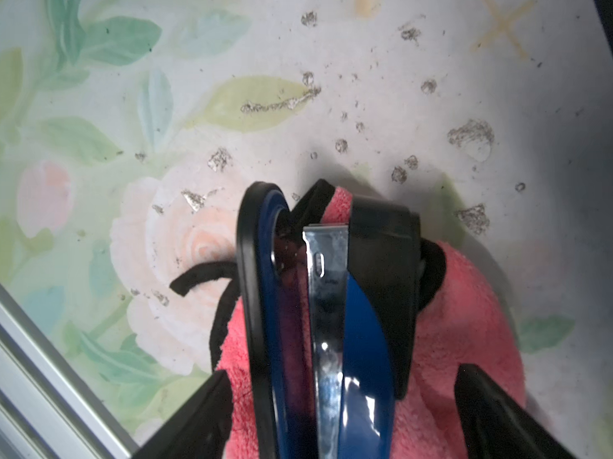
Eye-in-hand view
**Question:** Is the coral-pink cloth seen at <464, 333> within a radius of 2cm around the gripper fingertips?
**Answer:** no

